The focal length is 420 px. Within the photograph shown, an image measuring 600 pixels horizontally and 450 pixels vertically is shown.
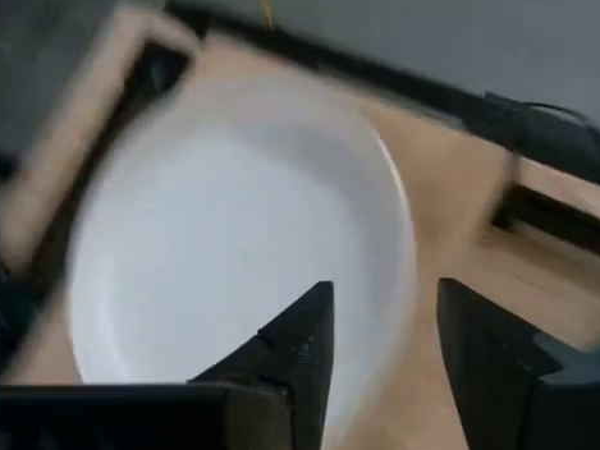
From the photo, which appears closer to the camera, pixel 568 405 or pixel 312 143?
pixel 568 405

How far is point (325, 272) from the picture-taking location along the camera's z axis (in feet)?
0.60

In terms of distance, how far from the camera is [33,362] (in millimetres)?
471

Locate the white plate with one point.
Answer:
(224, 239)

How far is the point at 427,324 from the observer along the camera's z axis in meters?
0.30

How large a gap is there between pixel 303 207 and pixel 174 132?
0.09 metres

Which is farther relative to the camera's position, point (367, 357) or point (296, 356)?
point (367, 357)

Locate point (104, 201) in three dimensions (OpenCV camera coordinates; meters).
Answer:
(-0.105, -0.013, 0.235)

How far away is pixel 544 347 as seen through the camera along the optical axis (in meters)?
0.06

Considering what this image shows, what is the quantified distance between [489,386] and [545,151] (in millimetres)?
269

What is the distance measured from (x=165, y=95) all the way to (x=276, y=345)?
1.508 ft

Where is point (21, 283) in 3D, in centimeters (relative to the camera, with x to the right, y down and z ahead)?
(-31.1, 6.6, 49.7)

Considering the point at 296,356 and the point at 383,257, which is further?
the point at 383,257

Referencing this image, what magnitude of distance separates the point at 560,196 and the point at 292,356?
270 millimetres

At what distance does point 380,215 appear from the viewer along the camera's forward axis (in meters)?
0.17

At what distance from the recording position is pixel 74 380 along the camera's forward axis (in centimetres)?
43.8

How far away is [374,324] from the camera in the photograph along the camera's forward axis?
0.561 ft

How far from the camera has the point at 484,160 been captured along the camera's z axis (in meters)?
0.17
